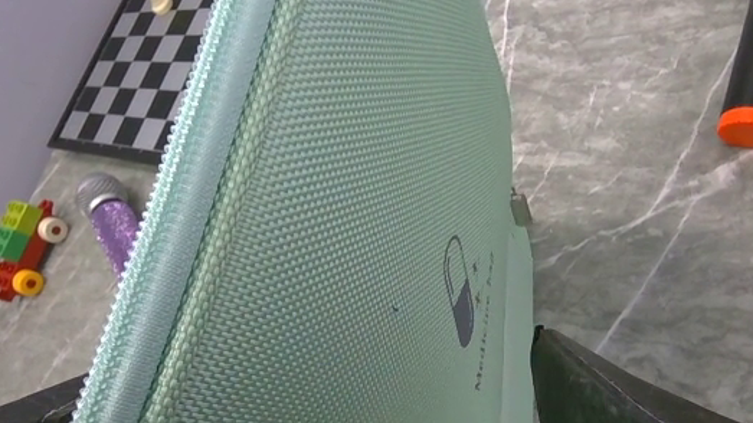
In this wrist-cam shot, is the orange cap on the left or the right side of the fingers? Tell me briefly.
right
How far ahead, along the approach direction, is the orange cap from the gripper fingers? Report lengths in cm. Tell me briefly.
The orange cap: 20.0cm.
